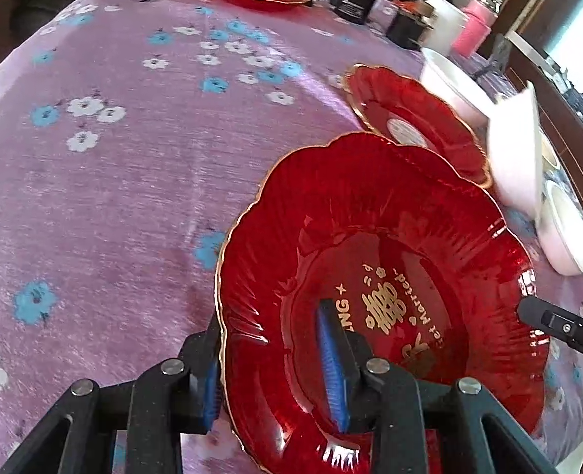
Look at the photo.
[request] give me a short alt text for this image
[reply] a glossy red dish with gold trim near black gripper fingers above a flowery tablecloth.
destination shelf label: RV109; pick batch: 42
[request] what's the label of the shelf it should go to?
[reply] RV109
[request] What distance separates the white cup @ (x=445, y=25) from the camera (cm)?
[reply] about 39.2 centimetres
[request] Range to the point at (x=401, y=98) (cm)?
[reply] about 28.6 centimetres
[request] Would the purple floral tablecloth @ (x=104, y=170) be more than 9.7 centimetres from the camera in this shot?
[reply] yep
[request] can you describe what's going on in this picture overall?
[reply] a shiny red dish with a wavy gold rim is up close, with black gripper parts around it at the bottom and right. it's over a purple cloth with white and blue flowers. another red dish, some white dishware and something pink are further back.
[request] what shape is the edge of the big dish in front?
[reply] wavy, scalloped and roundish
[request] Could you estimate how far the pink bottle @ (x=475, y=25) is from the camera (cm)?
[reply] about 46.9 centimetres
